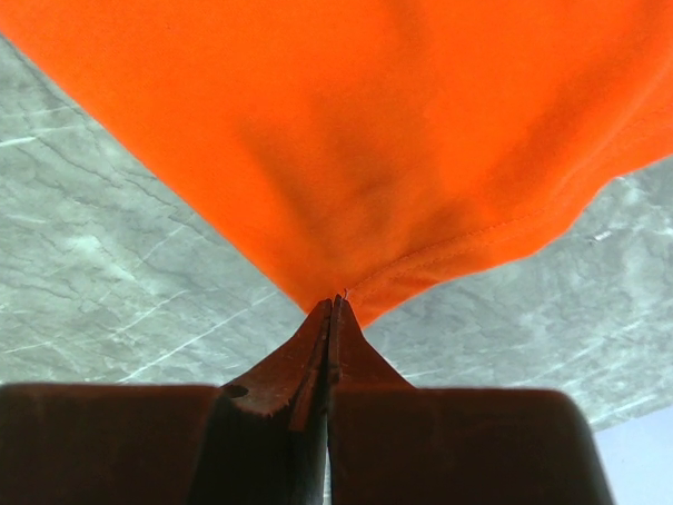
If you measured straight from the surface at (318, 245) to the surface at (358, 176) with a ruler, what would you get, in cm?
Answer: Just about 3cm.
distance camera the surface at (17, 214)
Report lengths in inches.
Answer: It's roughly 5in from the lens.
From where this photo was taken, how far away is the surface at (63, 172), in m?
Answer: It's about 0.11m away.
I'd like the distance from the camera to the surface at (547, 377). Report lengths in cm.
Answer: About 25cm.
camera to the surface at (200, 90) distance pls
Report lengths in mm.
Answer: The depth is 103mm.
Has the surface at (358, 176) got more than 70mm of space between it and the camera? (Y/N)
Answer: Y.
